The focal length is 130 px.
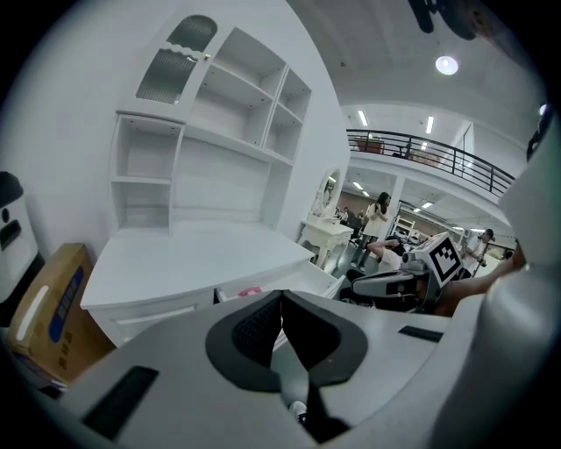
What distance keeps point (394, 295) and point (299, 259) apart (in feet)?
1.777

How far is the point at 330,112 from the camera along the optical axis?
4.331 ft

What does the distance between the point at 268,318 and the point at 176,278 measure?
1.354ft

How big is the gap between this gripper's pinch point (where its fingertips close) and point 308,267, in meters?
0.735

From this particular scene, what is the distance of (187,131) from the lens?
1.601ft

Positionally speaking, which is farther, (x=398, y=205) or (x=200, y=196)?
(x=398, y=205)

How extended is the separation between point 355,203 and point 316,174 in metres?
4.195

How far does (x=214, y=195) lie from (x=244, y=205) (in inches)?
10.27

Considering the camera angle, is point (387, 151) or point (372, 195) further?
point (372, 195)

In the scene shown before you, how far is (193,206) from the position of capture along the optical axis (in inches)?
30.11

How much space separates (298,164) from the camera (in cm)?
128.0

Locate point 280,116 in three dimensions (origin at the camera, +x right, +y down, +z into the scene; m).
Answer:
(0.006, -0.762, 0.768)

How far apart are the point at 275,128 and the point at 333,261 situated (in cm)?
245.9

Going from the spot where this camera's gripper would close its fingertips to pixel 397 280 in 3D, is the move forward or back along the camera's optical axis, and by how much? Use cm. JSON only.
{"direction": "forward", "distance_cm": 5.2}

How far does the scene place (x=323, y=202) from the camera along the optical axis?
185.0cm

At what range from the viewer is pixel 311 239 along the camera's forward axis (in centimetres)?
166.2

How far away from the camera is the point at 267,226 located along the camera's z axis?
1.098m

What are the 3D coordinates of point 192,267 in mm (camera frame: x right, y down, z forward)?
(-302, 147, 403)

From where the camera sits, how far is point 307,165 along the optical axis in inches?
54.14

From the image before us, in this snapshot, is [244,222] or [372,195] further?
[372,195]

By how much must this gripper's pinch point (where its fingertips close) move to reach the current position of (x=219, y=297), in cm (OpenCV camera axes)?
(-20.9, 19.0, 28.4)

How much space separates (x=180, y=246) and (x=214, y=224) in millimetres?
342

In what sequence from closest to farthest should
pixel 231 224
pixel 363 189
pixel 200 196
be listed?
1. pixel 200 196
2. pixel 231 224
3. pixel 363 189

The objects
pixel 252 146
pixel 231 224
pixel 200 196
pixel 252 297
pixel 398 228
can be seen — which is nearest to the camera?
pixel 252 297

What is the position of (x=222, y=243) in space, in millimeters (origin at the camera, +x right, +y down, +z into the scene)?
(-284, 88, 628)

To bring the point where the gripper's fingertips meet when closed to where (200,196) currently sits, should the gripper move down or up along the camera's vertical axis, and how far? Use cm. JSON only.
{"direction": "up", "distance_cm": 24.1}

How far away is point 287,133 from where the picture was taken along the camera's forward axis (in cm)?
90.1
